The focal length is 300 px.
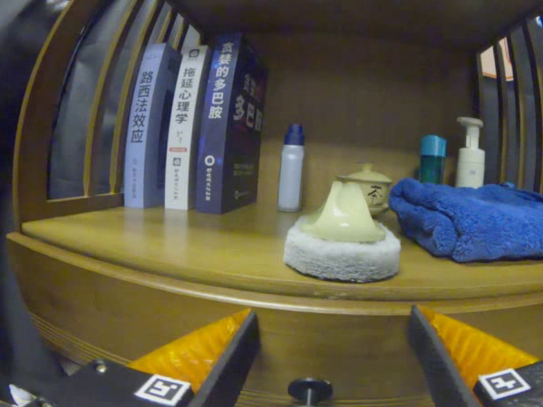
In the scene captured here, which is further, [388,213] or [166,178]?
[388,213]

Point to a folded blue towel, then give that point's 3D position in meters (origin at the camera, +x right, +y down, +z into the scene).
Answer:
(486,220), at (0.153, 0.015, 0.173)

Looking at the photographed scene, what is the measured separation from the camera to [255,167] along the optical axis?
49.5 cm

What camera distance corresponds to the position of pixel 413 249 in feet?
0.741

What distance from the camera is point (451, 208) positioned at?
198 millimetres

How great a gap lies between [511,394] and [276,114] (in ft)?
1.715

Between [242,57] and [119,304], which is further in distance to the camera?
[242,57]

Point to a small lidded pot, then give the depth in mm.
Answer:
(371, 187), 374 mm

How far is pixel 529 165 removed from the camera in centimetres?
28.2

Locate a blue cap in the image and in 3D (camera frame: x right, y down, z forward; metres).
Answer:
[295, 133], at (0.031, -0.114, 0.413)

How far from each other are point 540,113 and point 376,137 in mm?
279

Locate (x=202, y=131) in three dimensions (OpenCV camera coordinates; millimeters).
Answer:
(-90, -102, 359)

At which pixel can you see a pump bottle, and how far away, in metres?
(470, 155), 0.368 metres

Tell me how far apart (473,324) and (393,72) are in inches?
19.29

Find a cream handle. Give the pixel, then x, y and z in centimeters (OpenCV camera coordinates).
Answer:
(344, 215), at (4.4, 0.8, 17.6)

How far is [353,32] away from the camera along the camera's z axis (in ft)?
1.443

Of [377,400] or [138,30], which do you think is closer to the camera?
[377,400]

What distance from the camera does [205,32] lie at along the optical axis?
49.0 cm

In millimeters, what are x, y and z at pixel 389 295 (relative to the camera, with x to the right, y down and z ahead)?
(63, 59, 147)

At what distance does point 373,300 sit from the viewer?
14.9 cm

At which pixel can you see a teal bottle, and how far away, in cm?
[432, 159], 37.8 cm

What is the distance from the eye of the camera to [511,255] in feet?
0.557

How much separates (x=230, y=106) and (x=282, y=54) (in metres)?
0.229
